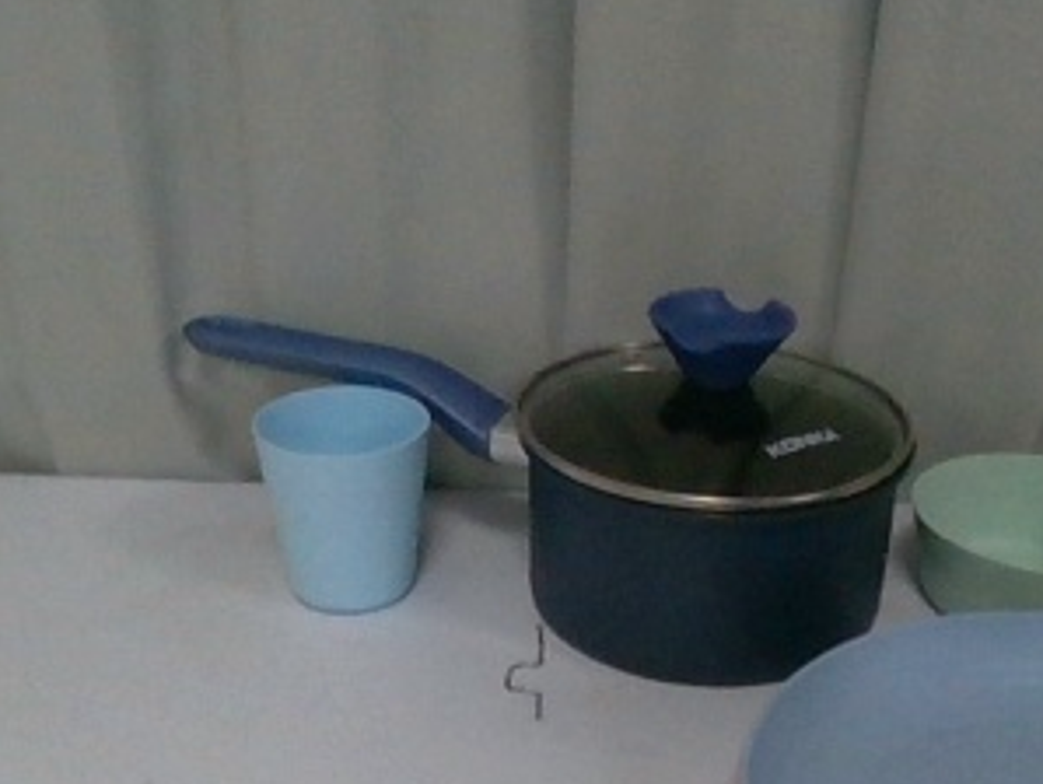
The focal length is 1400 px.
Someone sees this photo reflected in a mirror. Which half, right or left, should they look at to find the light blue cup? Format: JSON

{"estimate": "right"}

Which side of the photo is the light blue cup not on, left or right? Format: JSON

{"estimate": "right"}

